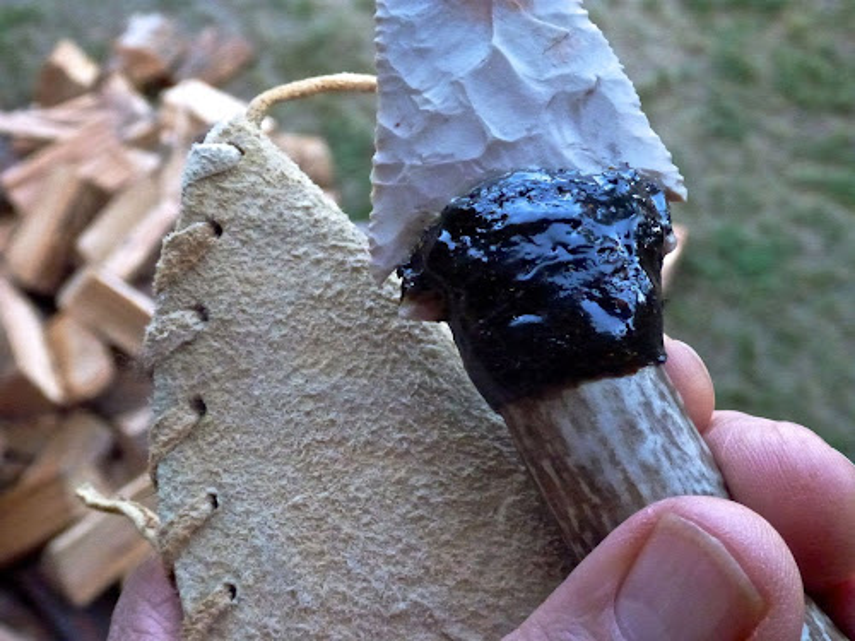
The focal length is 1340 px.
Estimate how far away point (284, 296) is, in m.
1.232
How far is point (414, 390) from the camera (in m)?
1.201
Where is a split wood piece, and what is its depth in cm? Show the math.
Location: (96, 549)
Opposite edges: (58, 590), (153, 489)
Span in pixels = √((153 − 58)² + (590 − 489)²) = 139 px
Actual span ≈ 20.0 cm
Depth = focal length × actual span / span in pixels = 1340 × 20.0 / 139 = 192.8 cm
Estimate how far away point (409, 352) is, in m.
1.213
